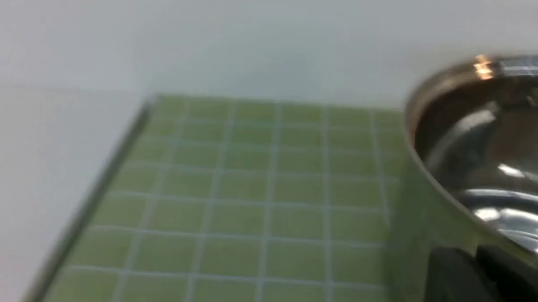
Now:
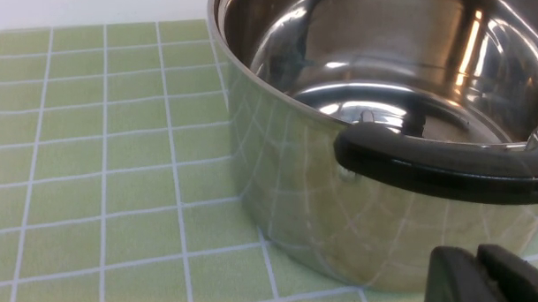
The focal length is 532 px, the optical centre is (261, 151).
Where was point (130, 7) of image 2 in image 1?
[303, 89]
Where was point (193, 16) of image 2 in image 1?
[358, 103]
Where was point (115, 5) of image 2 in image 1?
[291, 86]
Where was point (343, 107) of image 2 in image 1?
[505, 214]
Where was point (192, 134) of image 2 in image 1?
[346, 216]
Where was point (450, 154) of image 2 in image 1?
out of view
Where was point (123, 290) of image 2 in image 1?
out of view
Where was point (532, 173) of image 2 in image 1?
out of view
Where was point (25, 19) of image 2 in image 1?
[213, 89]
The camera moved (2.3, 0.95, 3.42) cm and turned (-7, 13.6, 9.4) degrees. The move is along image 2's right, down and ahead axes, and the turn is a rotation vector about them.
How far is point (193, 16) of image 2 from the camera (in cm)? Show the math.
Match in image 1: (358, 103)
Lens distortion: small
Without the rotation = (358, 103) rotated by (7, -13.6, -9.4) degrees = (217, 32)
Disparity in x = 217 - 193 = 24 px
Pixels from centre = 217 - 261 = -44 px
Depth = (focal length × move right - pixels from centre × move ahead) / disparity = (532 × 2.3 - (-44) × 3.42) / 24 = (1223.6 - (-150.48)) / 24 = 1374.08 / 24 = 57.3 cm
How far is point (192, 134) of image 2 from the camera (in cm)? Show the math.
Match in image 1: (346, 216)
Lens distortion: small
Without the rotation = (346, 216) rotated by (7, -13.6, -9.4) degrees = (223, 146)
Disparity in x = 223 - 192 = 31 px
Pixels from centre = 223 - 261 = -38 px
Depth = (focal length × move right - pixels from centre × move ahead) / disparity = (532 × 2.3 - (-38) × 3.42) / 31 = (1223.6 - (-129.96)) / 31 = 1353.56 / 31 = 43.7 cm
